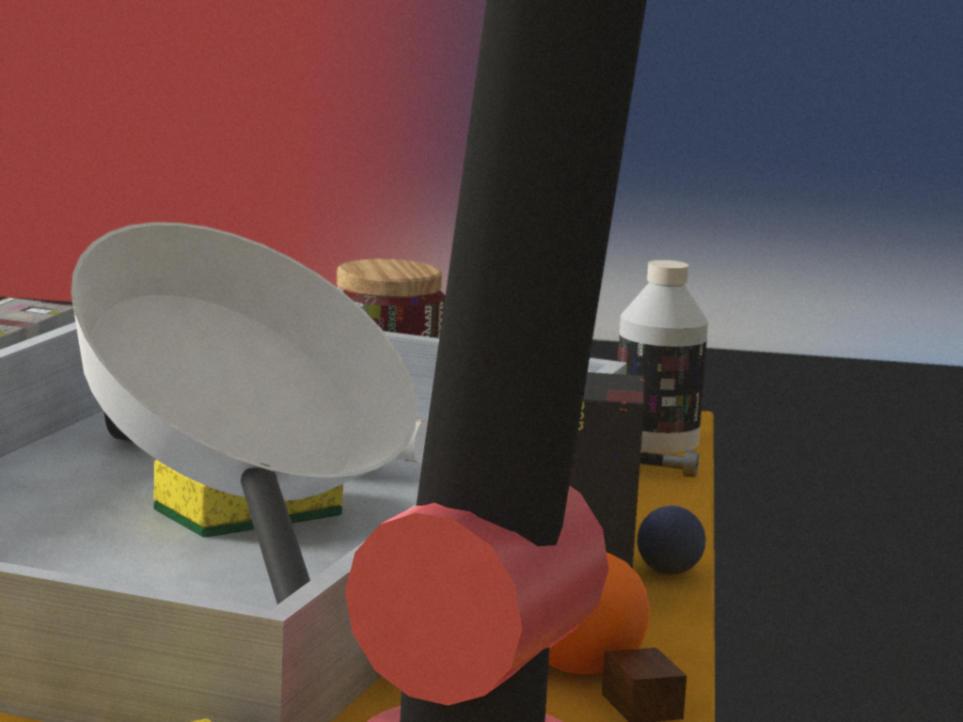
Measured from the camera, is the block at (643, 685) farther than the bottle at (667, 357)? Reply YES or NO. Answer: NO
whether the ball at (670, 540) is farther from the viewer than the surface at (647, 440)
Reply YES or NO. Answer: NO
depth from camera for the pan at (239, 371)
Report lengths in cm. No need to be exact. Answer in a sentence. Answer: Its depth is about 143cm.
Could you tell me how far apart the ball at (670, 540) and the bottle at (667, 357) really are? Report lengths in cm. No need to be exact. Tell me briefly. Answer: Straight line: 30cm.
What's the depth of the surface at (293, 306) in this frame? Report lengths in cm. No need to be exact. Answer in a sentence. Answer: That's 149cm.
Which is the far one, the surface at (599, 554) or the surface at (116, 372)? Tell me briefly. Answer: The surface at (116, 372), by depth.
